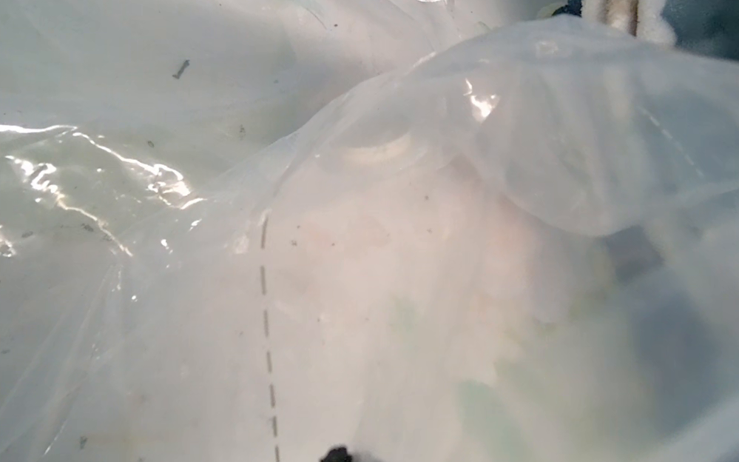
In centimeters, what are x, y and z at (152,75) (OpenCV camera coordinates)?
(-10.7, -7.2, 23.4)

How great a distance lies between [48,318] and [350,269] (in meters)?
0.127

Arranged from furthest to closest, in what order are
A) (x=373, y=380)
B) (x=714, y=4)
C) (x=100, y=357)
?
(x=714, y=4), (x=373, y=380), (x=100, y=357)

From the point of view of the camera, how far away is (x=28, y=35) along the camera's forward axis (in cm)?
21.1

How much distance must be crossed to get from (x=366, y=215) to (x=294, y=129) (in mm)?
59

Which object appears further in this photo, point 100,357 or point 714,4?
point 714,4

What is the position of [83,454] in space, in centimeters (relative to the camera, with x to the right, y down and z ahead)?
(-10.1, 7.2, 18.2)

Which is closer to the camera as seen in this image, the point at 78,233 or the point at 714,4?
the point at 78,233

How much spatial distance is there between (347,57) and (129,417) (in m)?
0.212

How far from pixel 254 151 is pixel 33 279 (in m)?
0.106

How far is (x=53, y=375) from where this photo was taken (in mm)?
184

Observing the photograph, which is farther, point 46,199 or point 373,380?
point 373,380

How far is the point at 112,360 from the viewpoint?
194mm

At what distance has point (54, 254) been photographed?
0.636 feet

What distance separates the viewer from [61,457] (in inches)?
7.06

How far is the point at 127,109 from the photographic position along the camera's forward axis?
22.3cm

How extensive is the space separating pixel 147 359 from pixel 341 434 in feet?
0.286

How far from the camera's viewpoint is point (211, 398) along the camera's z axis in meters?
0.208

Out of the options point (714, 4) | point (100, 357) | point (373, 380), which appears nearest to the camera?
point (100, 357)

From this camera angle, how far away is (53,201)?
19.8 cm

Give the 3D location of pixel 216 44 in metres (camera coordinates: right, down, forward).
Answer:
(-0.083, -0.095, 0.257)

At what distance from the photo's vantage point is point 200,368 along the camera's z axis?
0.209 metres

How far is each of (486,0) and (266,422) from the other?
1.133 ft
